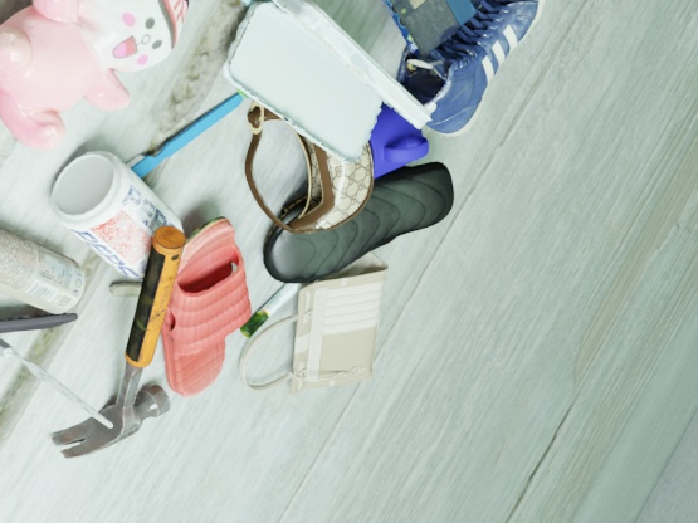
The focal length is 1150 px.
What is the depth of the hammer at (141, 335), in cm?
111.3
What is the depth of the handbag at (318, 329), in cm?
139.4
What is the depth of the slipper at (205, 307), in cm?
122.0
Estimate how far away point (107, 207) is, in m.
1.034
